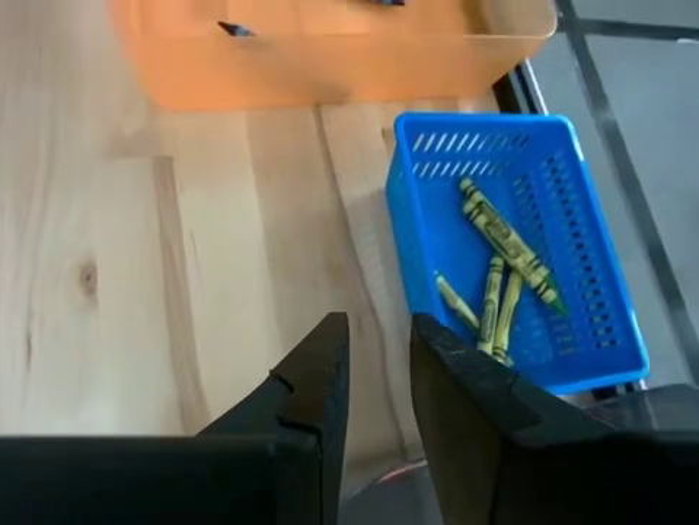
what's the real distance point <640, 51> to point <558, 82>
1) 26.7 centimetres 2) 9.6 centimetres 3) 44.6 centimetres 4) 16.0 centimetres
3
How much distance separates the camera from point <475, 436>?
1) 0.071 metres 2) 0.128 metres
1
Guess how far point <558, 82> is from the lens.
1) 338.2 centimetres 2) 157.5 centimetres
2
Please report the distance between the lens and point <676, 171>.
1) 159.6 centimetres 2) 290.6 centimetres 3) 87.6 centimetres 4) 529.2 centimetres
1
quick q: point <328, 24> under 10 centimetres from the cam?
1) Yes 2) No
2
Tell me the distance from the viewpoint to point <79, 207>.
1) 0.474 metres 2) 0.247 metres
2
